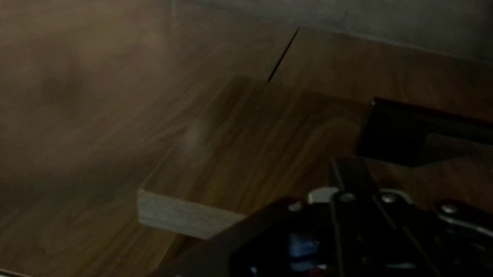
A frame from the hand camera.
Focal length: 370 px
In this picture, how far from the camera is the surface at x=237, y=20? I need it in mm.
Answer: 860
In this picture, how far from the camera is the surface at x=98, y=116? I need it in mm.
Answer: 398
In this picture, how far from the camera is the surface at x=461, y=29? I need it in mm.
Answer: 818
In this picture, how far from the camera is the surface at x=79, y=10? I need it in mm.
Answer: 751
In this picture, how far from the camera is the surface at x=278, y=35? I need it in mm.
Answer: 793
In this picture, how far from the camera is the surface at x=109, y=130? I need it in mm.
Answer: 375
